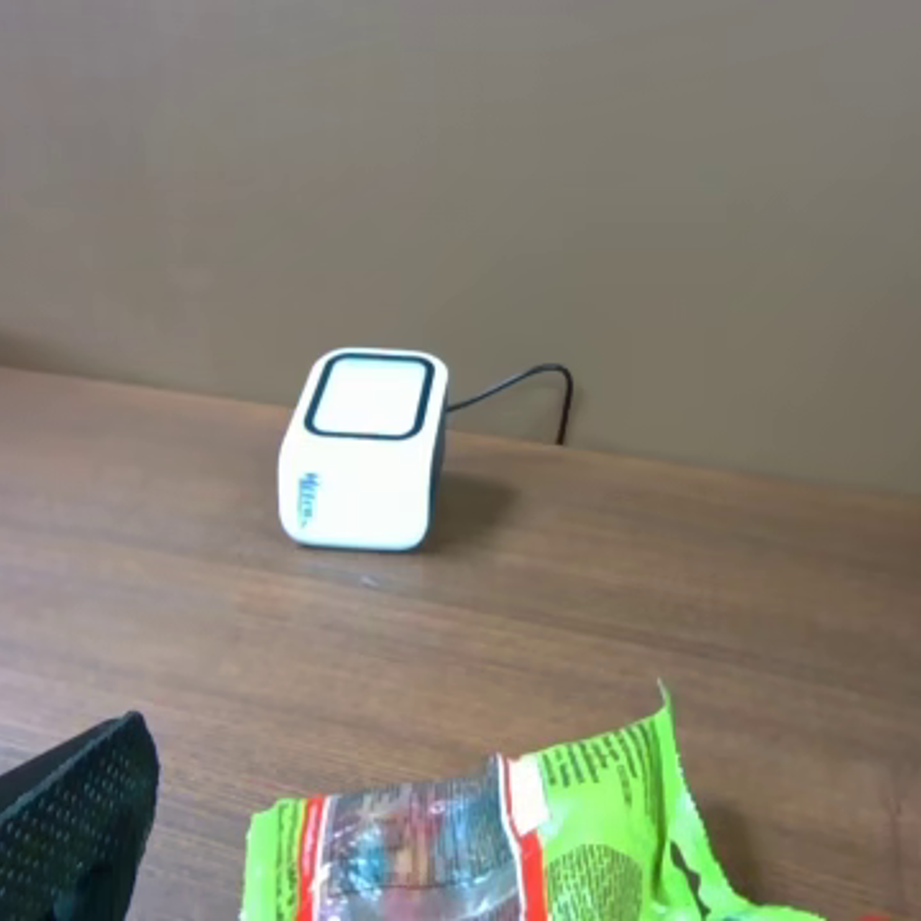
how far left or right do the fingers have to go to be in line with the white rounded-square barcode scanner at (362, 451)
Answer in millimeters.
115 millimeters to the left.
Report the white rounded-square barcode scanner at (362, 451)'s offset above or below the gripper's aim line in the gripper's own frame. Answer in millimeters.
125 millimeters down.
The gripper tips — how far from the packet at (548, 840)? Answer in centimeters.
19.0 centimeters.
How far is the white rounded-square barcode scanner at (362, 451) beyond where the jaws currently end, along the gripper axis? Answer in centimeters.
36.7 centimeters.
